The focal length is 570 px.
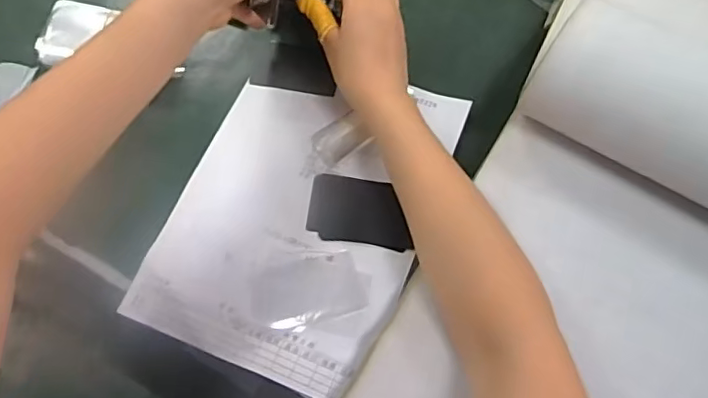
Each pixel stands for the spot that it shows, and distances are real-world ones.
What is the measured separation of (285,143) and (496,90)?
0.21m

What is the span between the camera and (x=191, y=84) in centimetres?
54.9

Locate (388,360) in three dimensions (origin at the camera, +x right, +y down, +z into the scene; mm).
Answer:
(25, 118, 419)

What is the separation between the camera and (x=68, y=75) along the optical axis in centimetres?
35.9

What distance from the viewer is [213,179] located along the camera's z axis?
20.02 inches

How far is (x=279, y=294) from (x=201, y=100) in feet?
0.67

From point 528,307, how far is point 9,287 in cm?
31.3

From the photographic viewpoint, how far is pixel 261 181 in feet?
1.68

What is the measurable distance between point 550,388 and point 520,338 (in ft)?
0.11

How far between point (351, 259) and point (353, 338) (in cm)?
6.6

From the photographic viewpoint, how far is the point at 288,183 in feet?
1.68

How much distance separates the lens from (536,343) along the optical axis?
0.34 meters

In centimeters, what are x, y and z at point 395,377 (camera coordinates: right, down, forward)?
(3.0, 12.8, 41.1)

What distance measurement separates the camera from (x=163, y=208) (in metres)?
0.51

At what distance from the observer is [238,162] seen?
1.694 feet

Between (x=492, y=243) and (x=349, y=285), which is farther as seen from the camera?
(x=349, y=285)

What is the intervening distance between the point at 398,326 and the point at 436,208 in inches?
3.70

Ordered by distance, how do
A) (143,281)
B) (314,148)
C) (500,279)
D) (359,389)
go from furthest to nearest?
1. (314,148)
2. (143,281)
3. (359,389)
4. (500,279)

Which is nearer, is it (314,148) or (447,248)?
(447,248)

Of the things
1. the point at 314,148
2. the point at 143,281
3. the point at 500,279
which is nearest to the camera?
the point at 500,279

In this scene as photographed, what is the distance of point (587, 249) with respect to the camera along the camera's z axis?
1.453 ft

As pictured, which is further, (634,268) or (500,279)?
(634,268)

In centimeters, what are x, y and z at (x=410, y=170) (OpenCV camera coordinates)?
(4.3, -2.2, 43.6)
